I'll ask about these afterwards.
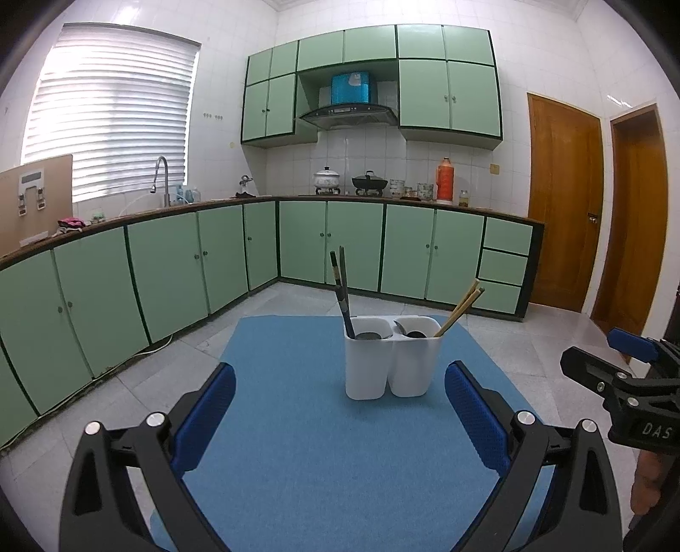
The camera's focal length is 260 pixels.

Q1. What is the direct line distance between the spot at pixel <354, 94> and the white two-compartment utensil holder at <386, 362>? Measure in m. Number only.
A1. 2.25

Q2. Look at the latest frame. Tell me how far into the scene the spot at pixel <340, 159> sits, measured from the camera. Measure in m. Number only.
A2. 2.30

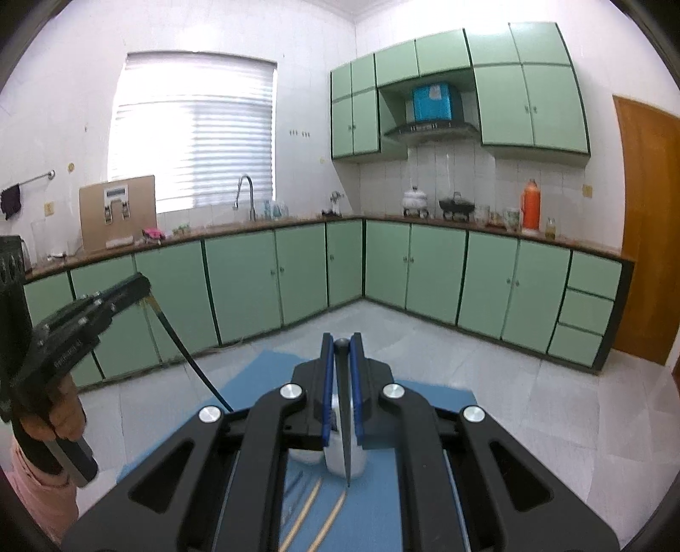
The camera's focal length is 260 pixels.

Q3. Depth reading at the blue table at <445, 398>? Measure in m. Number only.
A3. 0.53

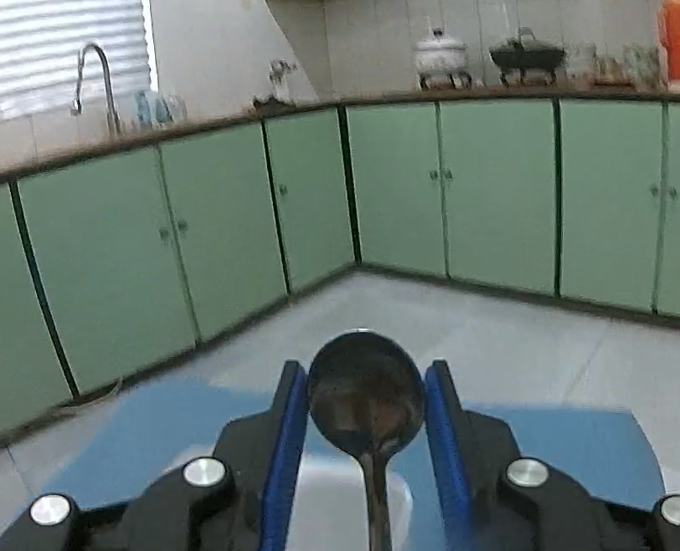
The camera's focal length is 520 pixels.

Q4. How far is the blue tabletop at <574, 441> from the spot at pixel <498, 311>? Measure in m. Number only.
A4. 1.41

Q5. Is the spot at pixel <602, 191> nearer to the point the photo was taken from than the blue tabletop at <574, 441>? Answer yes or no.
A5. No

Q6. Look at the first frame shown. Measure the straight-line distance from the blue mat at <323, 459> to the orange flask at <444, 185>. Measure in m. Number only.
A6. 1.81

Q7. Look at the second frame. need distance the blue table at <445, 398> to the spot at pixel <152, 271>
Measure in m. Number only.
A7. 1.48

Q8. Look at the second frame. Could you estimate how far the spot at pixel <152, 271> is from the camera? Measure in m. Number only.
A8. 1.18

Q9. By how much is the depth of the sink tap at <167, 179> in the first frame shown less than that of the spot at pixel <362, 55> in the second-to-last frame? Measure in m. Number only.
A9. 0.84

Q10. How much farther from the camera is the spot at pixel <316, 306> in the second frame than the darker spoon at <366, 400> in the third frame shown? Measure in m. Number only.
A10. 1.94

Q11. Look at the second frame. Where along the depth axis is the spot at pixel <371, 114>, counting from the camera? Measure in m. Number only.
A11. 1.99

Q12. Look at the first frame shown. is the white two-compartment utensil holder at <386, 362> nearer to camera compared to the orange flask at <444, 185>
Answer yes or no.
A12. Yes

